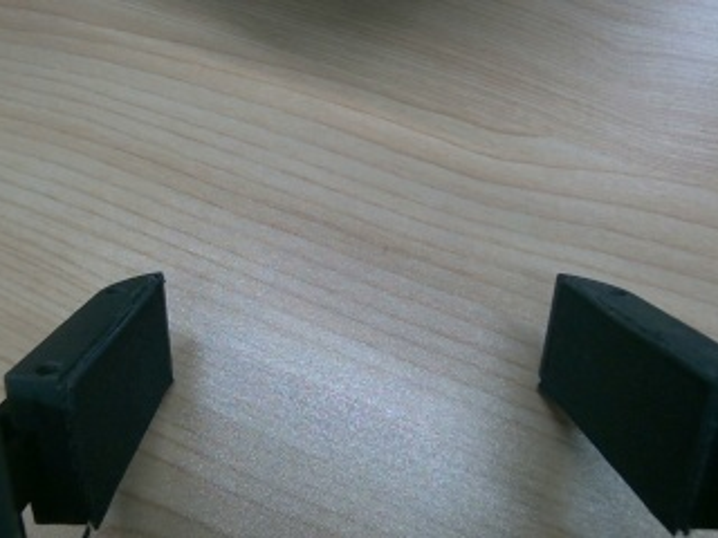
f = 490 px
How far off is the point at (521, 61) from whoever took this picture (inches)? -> 6.1in
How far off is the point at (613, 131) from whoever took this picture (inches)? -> 5.7in
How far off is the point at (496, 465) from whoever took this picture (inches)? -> 3.9in
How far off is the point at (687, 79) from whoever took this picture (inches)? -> 6.1in
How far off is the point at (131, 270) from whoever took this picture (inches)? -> 4.4in
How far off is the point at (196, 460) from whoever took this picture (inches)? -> 3.7in
